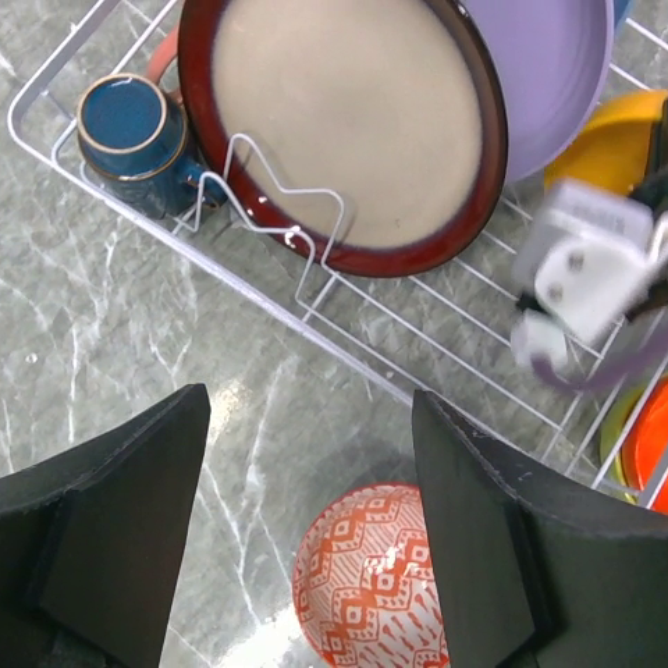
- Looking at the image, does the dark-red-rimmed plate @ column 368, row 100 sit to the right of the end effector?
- yep
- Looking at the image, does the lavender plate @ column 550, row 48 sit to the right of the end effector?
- yep
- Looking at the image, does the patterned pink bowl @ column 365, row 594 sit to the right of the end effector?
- yep
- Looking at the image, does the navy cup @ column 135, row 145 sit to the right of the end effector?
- nope
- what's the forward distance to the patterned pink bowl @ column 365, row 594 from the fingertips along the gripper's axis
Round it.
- 2 centimeters
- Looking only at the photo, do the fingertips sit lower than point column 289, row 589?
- nope
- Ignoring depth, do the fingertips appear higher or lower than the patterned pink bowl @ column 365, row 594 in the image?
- higher
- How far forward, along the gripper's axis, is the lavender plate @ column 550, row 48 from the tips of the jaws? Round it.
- 22 centimeters
